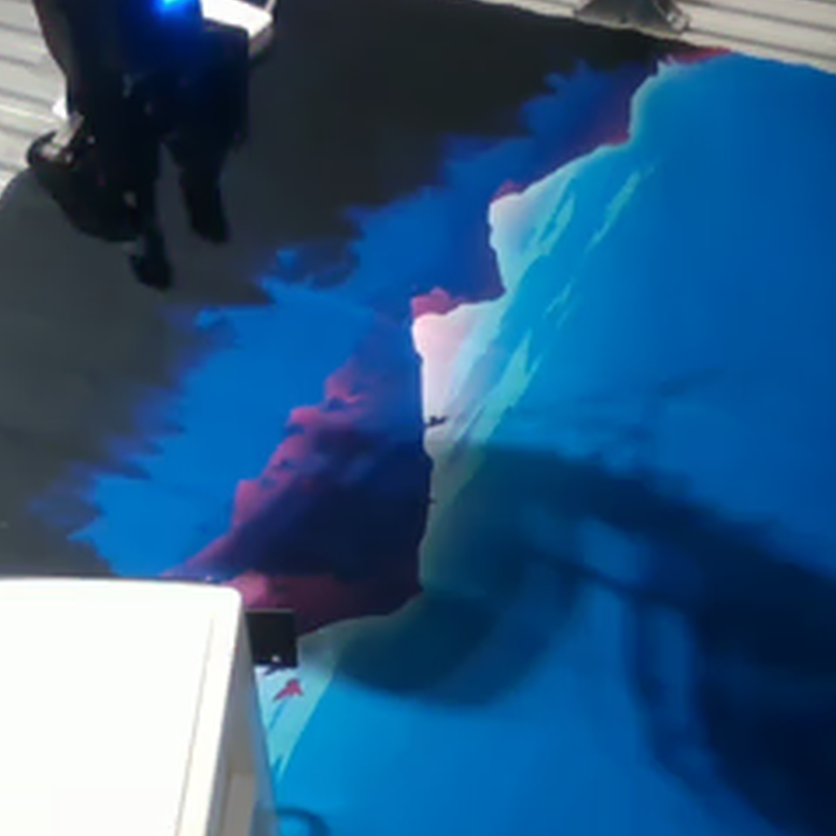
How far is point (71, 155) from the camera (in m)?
0.727
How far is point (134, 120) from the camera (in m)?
0.751
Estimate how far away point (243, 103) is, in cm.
81.1
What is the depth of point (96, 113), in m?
0.734
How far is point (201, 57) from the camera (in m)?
0.776
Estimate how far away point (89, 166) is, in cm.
74.1
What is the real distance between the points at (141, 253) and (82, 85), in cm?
9.5
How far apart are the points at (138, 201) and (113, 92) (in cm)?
5.6
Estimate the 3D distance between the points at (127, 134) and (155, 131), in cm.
1.4
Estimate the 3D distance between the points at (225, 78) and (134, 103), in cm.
7.1
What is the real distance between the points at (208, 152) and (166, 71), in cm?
5.4
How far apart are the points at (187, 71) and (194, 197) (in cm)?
8.5
